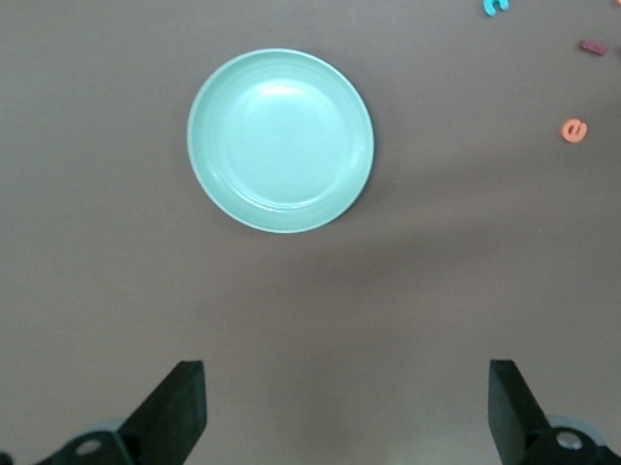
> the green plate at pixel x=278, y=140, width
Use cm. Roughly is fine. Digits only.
20
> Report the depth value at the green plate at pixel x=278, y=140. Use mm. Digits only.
530
